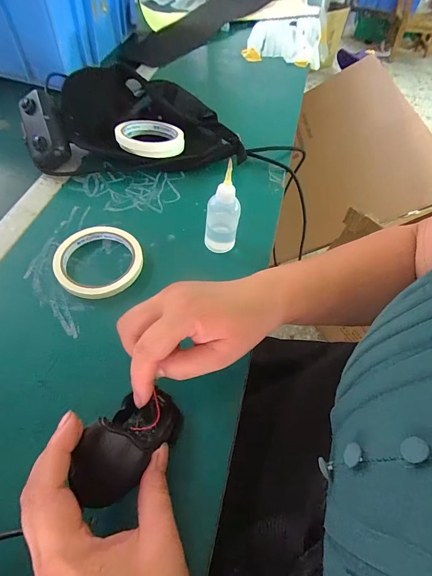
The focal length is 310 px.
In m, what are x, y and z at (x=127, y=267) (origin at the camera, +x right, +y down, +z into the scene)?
(-0.103, -0.025, 0.365)

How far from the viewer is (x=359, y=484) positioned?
16.1 cm

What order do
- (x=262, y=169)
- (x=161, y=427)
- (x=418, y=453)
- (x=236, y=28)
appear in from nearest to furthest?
(x=418, y=453) < (x=161, y=427) < (x=262, y=169) < (x=236, y=28)

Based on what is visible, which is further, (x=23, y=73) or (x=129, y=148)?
(x=23, y=73)

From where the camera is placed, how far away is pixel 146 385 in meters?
0.22

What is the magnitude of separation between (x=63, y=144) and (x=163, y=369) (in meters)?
0.36

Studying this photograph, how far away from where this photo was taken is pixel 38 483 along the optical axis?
17.5 cm

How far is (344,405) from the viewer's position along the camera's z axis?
0.20m

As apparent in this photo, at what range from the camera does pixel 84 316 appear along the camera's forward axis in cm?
32.7

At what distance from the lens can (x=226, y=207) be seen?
13.47 inches

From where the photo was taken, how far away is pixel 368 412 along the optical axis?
7.06 inches

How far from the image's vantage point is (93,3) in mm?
564

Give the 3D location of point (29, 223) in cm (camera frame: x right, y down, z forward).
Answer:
(-23.3, -8.1, 38.9)

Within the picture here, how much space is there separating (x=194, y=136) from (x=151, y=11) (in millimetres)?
538

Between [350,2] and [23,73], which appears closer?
[23,73]

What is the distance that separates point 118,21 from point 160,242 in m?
0.59

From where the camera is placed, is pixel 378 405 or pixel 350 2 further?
pixel 350 2

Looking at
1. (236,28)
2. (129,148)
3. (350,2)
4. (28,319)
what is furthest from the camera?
(350,2)

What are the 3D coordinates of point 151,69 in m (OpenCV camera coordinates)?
(-0.130, -0.445, 0.635)

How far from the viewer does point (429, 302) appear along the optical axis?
19.1cm

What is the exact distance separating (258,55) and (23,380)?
0.79 m

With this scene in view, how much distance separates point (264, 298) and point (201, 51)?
2.211ft

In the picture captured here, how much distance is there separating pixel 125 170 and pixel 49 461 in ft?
1.25
